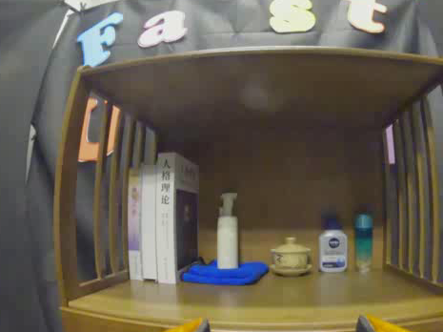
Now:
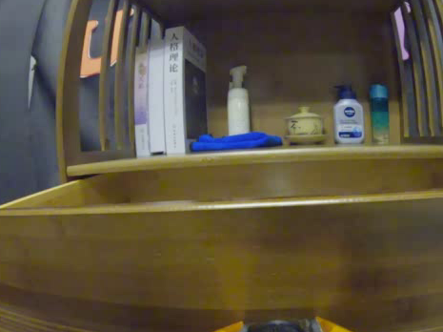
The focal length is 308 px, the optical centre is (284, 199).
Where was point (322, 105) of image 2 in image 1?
[308, 233]
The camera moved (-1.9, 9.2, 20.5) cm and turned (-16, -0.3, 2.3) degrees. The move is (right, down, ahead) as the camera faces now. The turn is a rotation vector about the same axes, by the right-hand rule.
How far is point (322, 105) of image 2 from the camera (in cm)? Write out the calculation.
Same point in image 1: (308, 233)
Lens distortion: too large to triangulate
Depth by eye ≈ 63.6 cm
